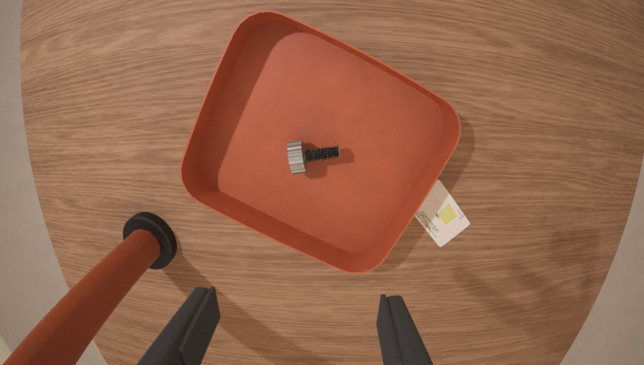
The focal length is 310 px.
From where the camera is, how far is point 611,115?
0.33 metres

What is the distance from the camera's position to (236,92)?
13.70 inches

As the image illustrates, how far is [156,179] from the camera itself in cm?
39.1

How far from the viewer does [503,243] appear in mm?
401

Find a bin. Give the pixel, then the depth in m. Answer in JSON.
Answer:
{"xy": [317, 107], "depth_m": 0.351}

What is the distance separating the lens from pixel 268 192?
386 mm

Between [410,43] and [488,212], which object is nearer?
[410,43]

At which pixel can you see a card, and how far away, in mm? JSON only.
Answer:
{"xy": [441, 215], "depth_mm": 389}

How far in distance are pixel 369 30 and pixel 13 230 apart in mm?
2896

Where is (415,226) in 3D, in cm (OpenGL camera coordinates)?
(12.3, -5.9, -39.7)

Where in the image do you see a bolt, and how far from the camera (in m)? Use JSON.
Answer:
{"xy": [304, 156], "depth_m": 0.342}

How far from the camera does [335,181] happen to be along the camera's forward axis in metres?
0.38

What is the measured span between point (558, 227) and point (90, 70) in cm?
74.8

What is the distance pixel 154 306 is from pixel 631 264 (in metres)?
2.88

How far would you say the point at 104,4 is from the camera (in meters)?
0.31

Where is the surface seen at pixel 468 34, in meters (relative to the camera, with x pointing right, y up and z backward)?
(0.175, 0.177, -0.316)

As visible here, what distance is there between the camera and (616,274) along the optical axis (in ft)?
4.93

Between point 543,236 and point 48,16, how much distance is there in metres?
0.87

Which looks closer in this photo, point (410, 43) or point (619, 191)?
point (410, 43)
